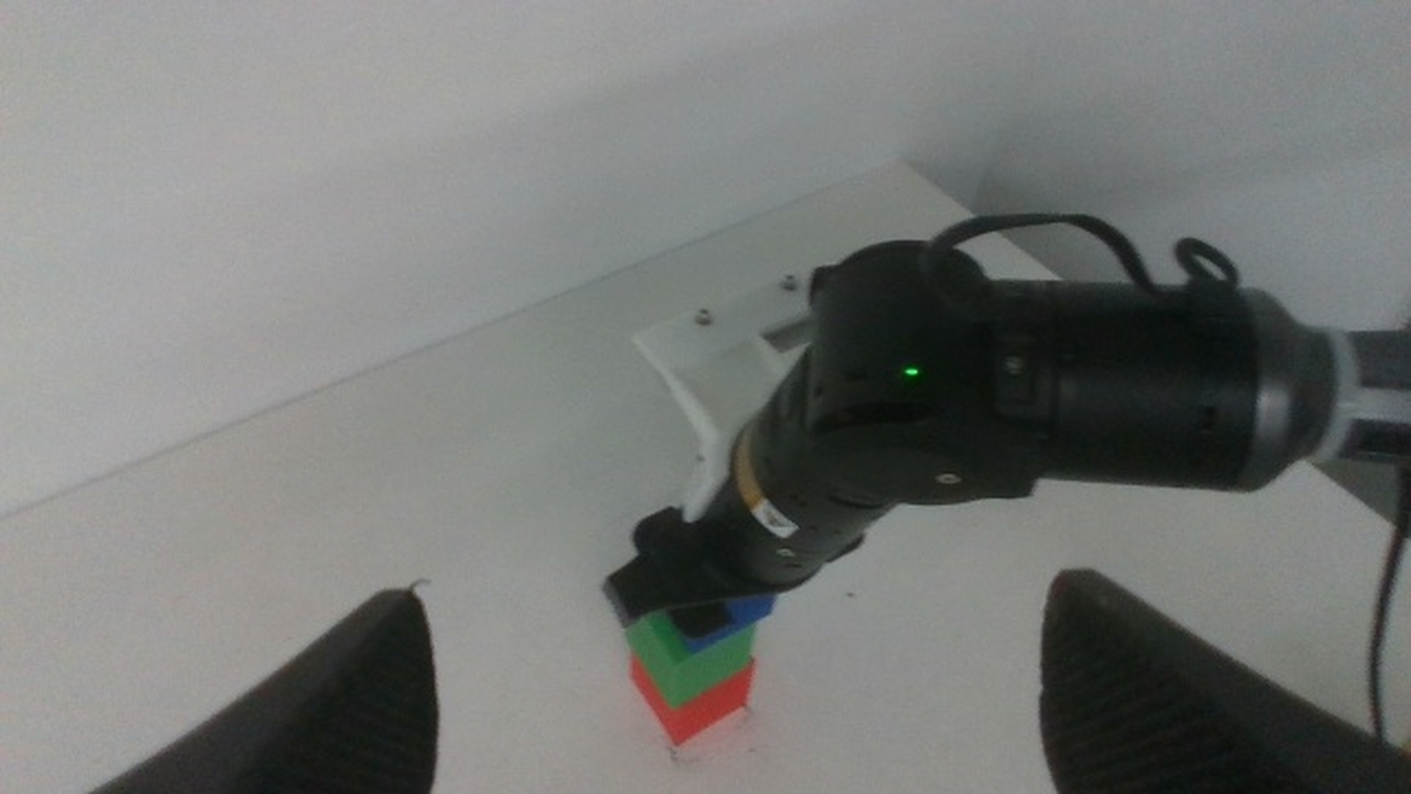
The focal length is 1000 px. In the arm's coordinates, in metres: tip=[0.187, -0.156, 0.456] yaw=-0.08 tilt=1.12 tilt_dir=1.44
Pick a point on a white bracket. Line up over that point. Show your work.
White bracket: at (711, 369)
Going straight down, the gripper lands: below the image
Error right in the image ≈ 0.014 m
Error up in the image ≈ 0.219 m
Image right, in the arm's axes = (cos(yaw), sin(yaw)) = (cos(-0.08), sin(-0.08)) = (0.997, -0.080)
Image up, in the arm's axes = (-sin(yaw), cos(yaw)) = (0.080, 0.997)
Move = error right × image right + error up × image up = 0.014 × (0.997, -0.080) + 0.219 × (0.080, 0.997) = (0.031, 0.217) m
New position = tip + move = (0.187, -0.156) + (0.031, 0.217) = (0.218, 0.061) m
Distance to move = √(0.031² + 0.217²) = 0.219 m
Already lined up (within 0.02 m)? 0.219 ≥ 0.02, so no
